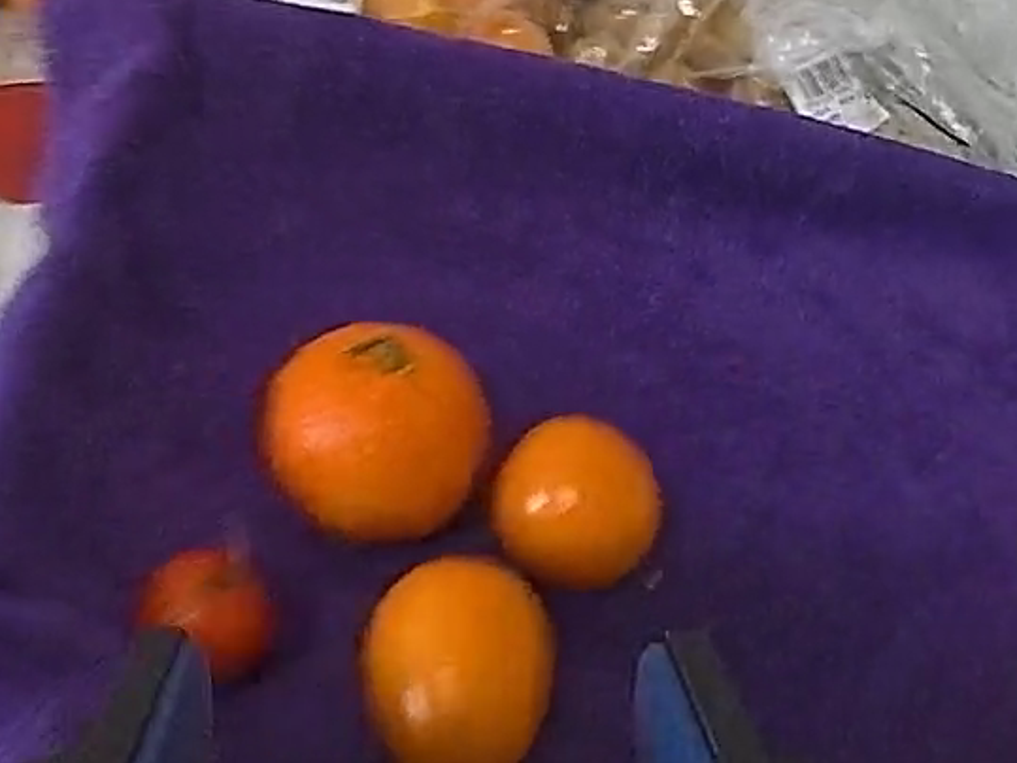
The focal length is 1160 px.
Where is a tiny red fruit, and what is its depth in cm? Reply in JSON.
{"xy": [216, 599], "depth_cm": 19.0}
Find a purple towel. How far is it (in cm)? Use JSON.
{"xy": [887, 369], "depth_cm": 29.3}
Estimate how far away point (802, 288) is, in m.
0.308
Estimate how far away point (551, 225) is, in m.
0.302
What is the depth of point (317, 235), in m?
0.278
